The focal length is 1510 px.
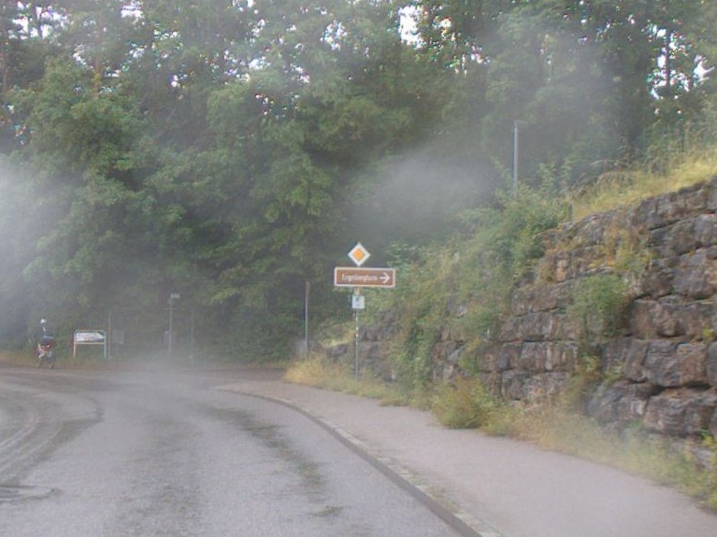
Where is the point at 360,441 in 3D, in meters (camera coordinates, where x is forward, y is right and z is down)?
(20.34, 0.02, 2.23)

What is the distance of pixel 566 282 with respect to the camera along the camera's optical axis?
22535mm

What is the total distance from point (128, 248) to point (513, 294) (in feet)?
107

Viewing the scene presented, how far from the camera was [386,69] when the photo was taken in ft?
188

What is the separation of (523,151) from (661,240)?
34.9 m

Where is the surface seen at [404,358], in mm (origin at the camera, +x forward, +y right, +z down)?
(32656, 975, 1847)

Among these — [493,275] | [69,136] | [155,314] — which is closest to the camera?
[493,275]

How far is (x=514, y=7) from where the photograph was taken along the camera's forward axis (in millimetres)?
52187

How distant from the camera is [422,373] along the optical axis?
1218 inches

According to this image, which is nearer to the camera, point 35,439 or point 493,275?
point 35,439

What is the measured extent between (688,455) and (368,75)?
44.4 m

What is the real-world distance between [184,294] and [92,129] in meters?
7.31

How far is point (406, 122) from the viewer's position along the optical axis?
5484cm

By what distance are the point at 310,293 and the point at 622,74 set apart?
1327 cm

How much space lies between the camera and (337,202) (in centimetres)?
5599

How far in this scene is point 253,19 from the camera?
57518mm

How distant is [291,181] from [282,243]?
215cm

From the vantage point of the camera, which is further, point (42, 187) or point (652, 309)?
point (42, 187)

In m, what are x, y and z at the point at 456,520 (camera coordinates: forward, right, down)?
(12.37, 0.80, 1.98)

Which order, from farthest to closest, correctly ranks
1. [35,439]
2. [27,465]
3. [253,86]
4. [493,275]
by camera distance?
[253,86] > [493,275] > [35,439] > [27,465]

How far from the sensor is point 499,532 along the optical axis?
11.1 m

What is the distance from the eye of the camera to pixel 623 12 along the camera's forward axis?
50.9 m
